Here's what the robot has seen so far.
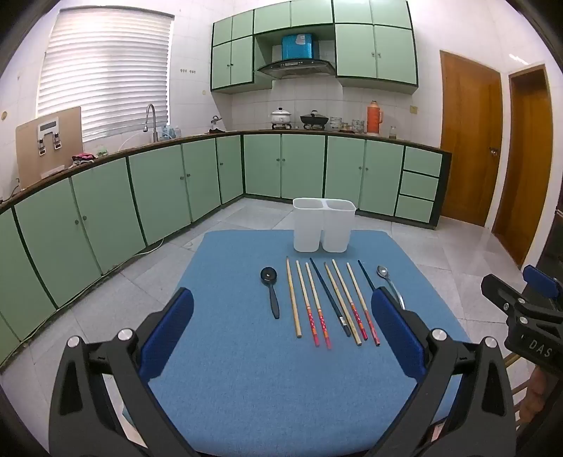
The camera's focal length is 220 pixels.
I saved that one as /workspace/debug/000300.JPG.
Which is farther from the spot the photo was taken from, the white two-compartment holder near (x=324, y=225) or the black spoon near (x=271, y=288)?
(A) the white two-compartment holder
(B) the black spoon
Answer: A
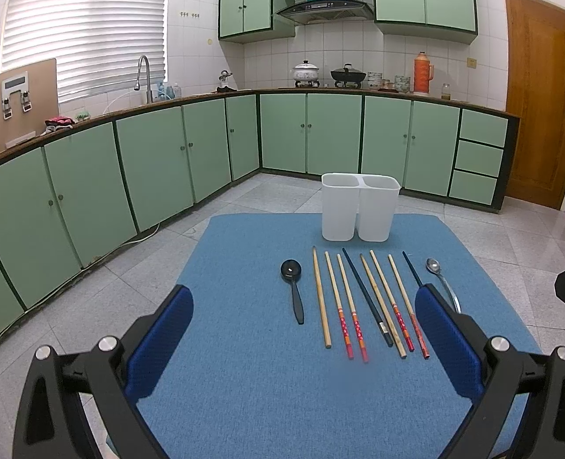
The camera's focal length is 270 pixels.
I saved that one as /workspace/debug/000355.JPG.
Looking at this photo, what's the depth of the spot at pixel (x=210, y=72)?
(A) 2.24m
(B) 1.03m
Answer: A
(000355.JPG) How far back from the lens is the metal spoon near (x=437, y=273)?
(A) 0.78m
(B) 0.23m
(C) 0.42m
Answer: C
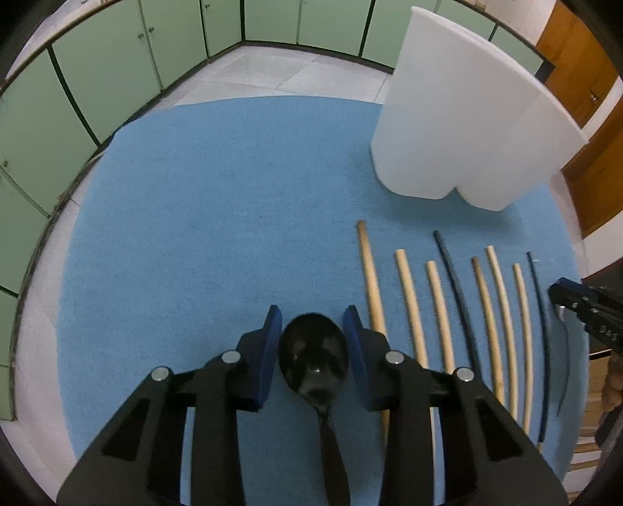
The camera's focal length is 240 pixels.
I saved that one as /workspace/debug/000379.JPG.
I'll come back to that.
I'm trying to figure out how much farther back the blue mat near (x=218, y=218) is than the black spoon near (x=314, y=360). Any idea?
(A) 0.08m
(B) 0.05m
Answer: B
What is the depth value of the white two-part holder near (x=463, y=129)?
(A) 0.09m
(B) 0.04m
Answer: A
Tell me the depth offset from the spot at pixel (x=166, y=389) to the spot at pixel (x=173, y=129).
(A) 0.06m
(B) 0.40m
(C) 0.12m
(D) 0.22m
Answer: C
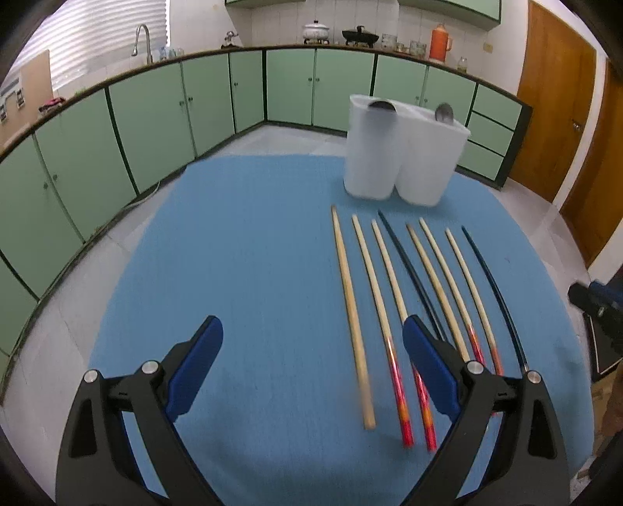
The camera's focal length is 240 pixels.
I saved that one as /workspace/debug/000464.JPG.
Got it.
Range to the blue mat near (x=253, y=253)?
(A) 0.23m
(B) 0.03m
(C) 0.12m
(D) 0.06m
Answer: A
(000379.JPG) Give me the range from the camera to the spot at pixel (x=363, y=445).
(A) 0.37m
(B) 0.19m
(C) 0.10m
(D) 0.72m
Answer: C
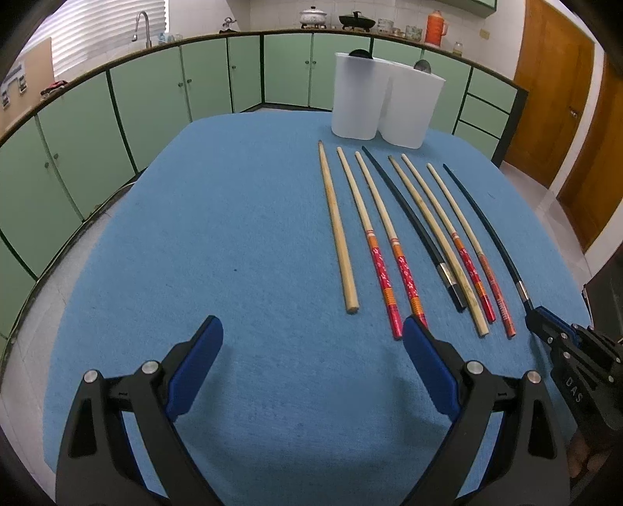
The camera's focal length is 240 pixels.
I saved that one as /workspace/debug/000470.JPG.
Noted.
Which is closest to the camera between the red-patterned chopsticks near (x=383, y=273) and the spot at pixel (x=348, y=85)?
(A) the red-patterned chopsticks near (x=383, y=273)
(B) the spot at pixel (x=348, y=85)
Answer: A
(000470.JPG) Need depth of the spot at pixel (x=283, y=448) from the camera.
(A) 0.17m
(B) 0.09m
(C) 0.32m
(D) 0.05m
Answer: B
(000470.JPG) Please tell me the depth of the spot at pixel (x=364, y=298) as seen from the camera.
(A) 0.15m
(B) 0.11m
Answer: A
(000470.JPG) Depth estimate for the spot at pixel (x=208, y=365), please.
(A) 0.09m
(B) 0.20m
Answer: A
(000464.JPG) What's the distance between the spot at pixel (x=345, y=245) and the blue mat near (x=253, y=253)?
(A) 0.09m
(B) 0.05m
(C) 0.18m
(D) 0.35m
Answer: A
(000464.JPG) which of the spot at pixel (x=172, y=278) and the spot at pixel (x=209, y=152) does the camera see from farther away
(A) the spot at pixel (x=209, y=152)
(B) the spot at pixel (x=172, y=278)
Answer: A
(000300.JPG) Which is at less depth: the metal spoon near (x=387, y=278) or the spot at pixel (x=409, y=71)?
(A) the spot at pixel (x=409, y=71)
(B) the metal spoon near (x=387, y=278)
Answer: B
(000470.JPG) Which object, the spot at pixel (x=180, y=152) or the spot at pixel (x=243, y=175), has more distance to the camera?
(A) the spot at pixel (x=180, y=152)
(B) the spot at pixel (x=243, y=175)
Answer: A
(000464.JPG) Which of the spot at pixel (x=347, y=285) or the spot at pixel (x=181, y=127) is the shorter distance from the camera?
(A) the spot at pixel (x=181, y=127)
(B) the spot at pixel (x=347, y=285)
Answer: B
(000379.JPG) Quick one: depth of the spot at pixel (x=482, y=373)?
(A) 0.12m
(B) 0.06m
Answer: A
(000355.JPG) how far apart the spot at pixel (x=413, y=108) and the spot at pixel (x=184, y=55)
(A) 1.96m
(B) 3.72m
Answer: A
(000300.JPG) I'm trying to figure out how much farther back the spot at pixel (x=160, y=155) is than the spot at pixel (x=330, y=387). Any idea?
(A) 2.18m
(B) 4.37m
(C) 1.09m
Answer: C
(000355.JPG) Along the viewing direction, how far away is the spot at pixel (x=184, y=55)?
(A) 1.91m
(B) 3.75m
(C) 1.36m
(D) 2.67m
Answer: A
